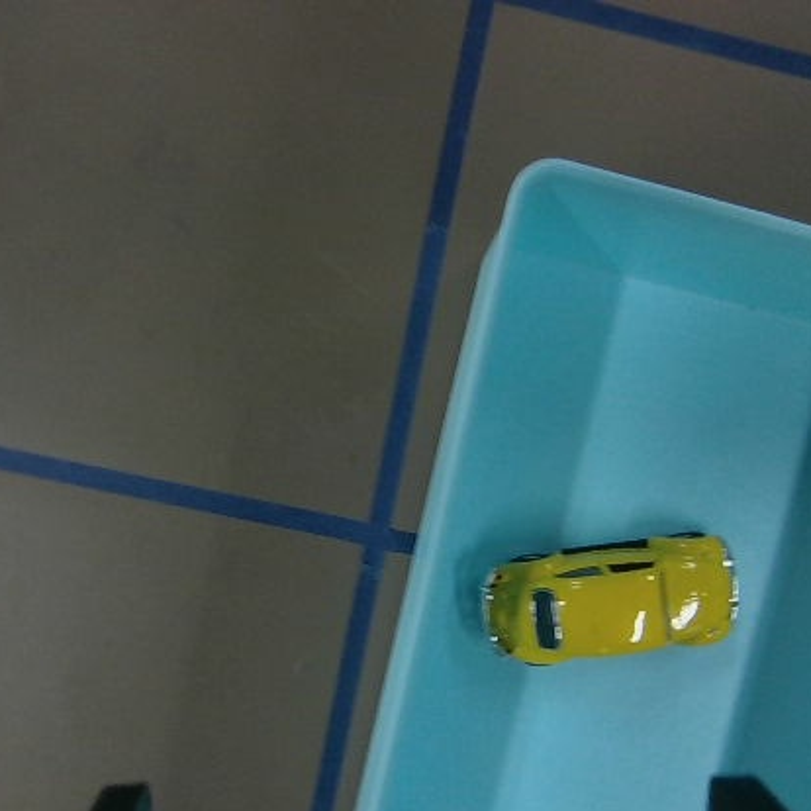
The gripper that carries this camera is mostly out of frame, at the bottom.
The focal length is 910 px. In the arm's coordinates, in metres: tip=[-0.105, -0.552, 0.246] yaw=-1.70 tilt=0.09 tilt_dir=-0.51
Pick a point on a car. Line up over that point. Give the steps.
Car: at (637, 596)
Spot straight below the gripper: (367, 584)
Gap right in the picture ≈ 0.112 m
Gap up in the picture ≈ -0.004 m
Picture right, in the arm's axes = (cos(yaw), sin(yaw)) = (cos(-1.70), sin(-1.70)) = (-0.129, -0.992)
Picture up, in the arm's axes = (-sin(yaw), cos(yaw)) = (0.992, -0.129)
Move = gap right × picture right + gap up × picture up = 0.112 × (-0.129, -0.992) + (-0.004) × (0.992, -0.129) = (-0.018, -0.111) m
Goal = tip + move = (-0.105, -0.552) + (-0.018, -0.111) = (-0.123, -0.663) m
Distance to move = √((-0.018)² + (-0.111)²) = 0.112 m
Lined up already (within 0.02 m)? 0.112 ≥ 0.02, so no
